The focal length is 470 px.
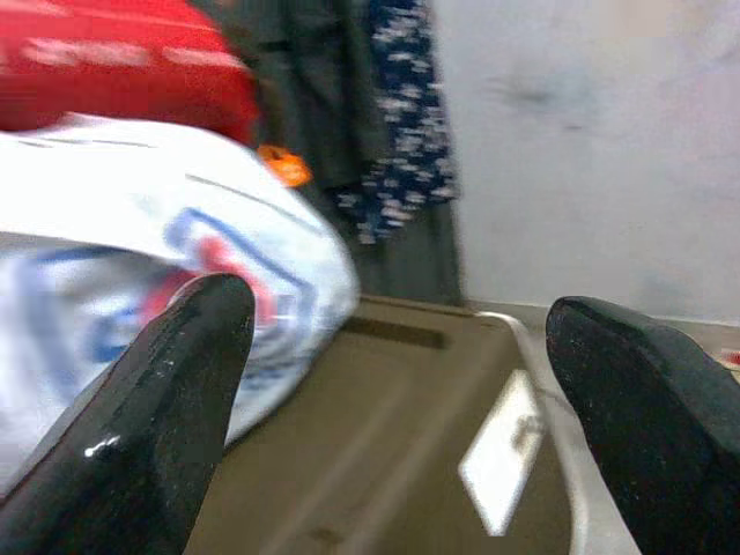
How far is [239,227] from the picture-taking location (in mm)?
316

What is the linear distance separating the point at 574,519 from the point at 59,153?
0.45 m

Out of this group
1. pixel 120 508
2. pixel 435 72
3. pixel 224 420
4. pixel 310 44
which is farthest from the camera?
pixel 435 72

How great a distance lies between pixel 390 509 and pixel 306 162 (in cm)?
75.9

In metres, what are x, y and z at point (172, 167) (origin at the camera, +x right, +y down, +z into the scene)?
(-0.129, -0.072, 0.304)

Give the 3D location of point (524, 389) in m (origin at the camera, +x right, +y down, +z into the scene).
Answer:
(0.113, 0.082, 0.346)

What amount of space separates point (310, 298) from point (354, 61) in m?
0.65

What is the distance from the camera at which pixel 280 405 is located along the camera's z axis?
13.36 inches

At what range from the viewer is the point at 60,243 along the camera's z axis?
232 millimetres

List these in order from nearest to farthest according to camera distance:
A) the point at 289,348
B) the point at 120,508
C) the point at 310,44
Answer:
1. the point at 120,508
2. the point at 289,348
3. the point at 310,44

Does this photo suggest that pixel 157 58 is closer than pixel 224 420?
No

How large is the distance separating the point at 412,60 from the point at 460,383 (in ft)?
3.13

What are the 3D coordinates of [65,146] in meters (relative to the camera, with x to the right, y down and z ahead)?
(-0.177, -0.076, 0.269)

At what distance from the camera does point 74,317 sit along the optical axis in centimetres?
23.1

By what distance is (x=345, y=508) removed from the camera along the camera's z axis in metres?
0.24

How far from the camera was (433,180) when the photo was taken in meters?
1.18

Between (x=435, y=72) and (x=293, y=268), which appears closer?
(x=293, y=268)

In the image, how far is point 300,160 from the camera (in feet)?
2.78

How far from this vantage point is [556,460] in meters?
0.37

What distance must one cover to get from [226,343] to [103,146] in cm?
26.1

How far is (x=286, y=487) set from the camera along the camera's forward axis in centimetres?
26.9

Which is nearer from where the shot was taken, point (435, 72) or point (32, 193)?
point (32, 193)

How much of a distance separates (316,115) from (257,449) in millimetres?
720
